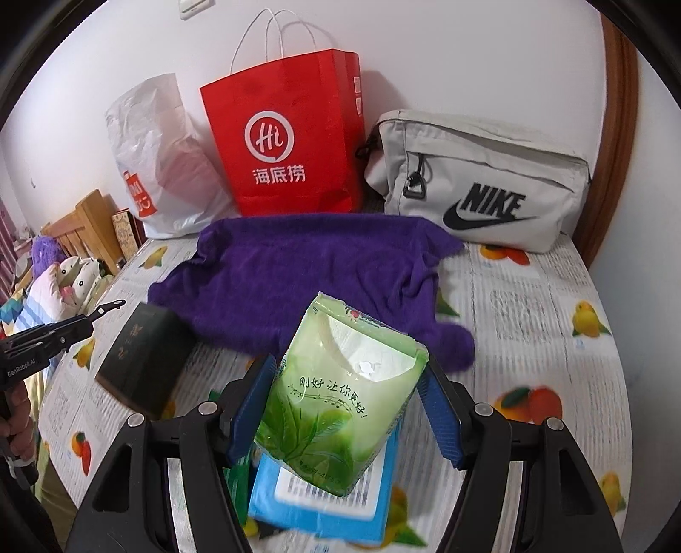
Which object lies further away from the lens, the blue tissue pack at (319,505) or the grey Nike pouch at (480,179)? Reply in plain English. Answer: Out of the blue tissue pack at (319,505) and the grey Nike pouch at (480,179), the one further from the camera is the grey Nike pouch.
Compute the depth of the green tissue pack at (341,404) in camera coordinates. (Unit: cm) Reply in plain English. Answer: The green tissue pack at (341,404) sits 8.8 cm from the camera.
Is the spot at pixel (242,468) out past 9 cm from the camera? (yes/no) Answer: yes
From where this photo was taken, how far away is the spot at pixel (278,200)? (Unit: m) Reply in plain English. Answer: The spot at pixel (278,200) is at a depth of 0.410 m.
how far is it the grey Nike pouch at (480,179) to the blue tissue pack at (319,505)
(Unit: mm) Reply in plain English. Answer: Going straight from the grey Nike pouch at (480,179) to the blue tissue pack at (319,505) covers 375 mm.
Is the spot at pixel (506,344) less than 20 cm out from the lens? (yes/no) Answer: no
